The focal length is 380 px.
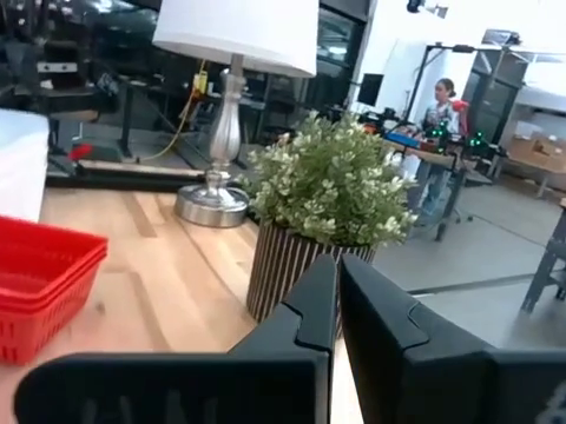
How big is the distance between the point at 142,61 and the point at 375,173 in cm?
385.7

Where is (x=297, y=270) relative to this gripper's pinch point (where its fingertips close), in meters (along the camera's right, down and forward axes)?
(-0.003, 0.039, 0.271)

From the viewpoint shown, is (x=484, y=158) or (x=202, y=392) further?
(x=484, y=158)

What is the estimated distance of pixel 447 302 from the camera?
217.6cm

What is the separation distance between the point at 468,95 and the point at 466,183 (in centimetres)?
138.7

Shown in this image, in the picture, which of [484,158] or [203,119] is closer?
[484,158]

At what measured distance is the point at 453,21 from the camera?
4.204 m

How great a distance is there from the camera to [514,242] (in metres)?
3.630

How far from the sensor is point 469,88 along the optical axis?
14.110ft

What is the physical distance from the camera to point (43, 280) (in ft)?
1.243

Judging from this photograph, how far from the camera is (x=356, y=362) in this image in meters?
0.084

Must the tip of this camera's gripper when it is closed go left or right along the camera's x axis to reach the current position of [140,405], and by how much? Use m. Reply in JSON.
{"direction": "left", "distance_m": 0.031}

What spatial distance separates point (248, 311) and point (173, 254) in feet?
0.485

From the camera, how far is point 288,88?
14.299 ft

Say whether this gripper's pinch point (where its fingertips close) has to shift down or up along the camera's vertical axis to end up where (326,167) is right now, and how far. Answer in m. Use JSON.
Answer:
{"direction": "up", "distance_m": 0.058}

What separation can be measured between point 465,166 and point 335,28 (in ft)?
7.023

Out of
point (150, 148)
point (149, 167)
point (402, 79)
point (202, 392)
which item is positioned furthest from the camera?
point (402, 79)

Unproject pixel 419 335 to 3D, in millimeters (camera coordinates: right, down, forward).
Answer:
(22, 20, 61)

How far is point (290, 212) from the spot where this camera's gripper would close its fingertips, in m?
0.247

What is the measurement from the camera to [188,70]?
3.803 meters

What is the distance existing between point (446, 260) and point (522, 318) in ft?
2.364

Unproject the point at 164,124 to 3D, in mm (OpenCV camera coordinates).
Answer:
(-1186, -886, 3955)

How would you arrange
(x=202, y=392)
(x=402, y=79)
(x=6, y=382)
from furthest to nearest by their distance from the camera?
(x=402, y=79)
(x=6, y=382)
(x=202, y=392)

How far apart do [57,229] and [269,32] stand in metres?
0.353

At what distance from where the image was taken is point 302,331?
0.211 feet

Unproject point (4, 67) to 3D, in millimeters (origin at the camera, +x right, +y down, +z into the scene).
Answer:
(-328, -170, 471)
